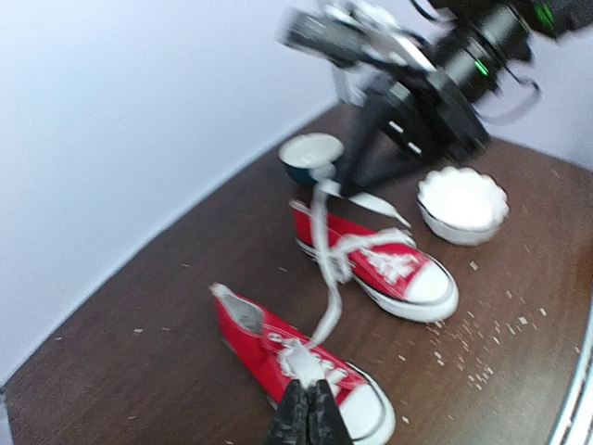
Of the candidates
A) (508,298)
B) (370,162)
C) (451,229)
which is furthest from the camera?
(451,229)

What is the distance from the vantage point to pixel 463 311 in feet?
1.173

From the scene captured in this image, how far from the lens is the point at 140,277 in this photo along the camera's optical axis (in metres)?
0.530

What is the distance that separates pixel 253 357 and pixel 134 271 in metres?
0.359

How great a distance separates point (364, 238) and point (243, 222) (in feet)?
0.875

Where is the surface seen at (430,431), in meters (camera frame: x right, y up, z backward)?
(0.133, -0.211, -0.266)

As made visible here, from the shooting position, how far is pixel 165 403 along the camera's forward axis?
344 millimetres

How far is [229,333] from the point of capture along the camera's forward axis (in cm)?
35.7

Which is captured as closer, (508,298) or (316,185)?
(508,298)

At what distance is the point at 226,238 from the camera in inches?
21.92

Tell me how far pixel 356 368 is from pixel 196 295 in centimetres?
28.0

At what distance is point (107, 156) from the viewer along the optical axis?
0.482 metres

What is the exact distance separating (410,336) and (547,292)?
8.31 inches

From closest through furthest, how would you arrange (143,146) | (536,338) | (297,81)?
(536,338)
(143,146)
(297,81)

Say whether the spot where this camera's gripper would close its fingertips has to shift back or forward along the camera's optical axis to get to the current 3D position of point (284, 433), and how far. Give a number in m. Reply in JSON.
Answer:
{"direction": "back", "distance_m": 0.030}

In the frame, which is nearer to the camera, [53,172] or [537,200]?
[53,172]

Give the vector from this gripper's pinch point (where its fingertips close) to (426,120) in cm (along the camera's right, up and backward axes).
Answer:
(8.1, 12.8, -9.7)

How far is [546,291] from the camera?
33.9 centimetres

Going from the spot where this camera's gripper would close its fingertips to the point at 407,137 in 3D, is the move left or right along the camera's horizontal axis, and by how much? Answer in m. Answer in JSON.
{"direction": "right", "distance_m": 0.069}

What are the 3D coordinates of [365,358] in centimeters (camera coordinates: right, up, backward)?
(7.2, -15.0, -34.6)

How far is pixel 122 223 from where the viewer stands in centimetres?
54.7

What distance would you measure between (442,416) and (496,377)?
79mm

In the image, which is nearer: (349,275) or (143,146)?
(349,275)

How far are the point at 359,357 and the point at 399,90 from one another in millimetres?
293

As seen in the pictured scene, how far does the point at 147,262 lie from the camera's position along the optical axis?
1.827 feet

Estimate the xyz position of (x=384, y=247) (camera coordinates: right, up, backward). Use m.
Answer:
(0.105, -0.020, -0.400)

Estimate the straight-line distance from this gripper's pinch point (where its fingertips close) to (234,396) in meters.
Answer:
0.302
